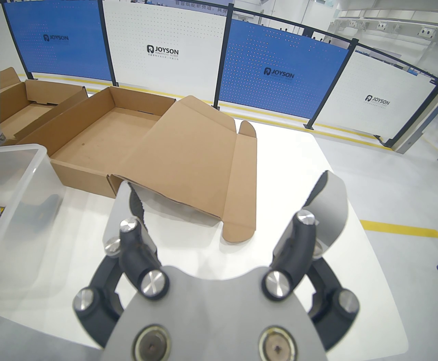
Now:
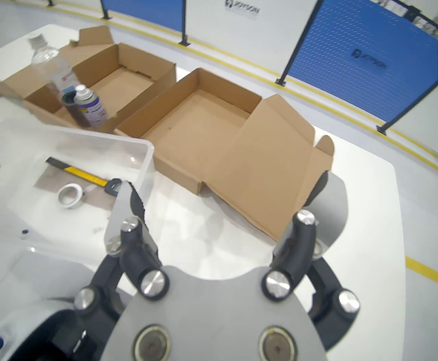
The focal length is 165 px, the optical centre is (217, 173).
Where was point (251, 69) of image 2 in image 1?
hidden
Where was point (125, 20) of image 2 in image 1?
[52, 78]
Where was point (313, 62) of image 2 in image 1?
[236, 85]
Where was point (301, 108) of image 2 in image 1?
hidden
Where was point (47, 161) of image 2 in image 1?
out of view
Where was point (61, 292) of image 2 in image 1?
out of view
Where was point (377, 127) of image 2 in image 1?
[304, 125]
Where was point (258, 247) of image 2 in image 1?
[199, 234]
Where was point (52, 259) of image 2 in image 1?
out of view
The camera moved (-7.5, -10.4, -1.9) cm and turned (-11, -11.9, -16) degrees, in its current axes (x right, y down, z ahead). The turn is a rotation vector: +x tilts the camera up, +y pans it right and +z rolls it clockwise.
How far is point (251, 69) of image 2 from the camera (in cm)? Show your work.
Match in image 1: hidden, so can't triangulate
Depth ≈ 216.2 cm
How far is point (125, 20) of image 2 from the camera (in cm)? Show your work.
Match in image 1: (52, 78)
Lens distortion: too large to triangulate
Depth ≈ 235.5 cm
